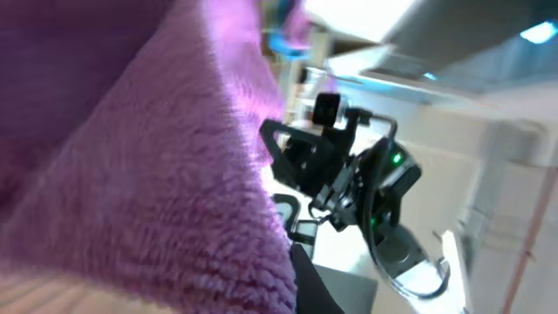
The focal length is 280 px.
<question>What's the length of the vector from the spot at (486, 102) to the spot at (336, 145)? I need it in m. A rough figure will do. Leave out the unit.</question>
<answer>2.2</answer>
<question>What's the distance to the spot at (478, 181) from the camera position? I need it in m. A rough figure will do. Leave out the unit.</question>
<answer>2.9</answer>
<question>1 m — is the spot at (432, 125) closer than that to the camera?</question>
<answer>No.</answer>
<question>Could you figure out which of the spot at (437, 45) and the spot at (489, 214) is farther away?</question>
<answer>spot at (489, 214)</answer>
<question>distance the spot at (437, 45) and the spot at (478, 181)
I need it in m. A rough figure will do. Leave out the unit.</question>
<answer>2.2</answer>
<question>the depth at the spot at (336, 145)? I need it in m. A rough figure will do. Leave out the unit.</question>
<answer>0.3</answer>
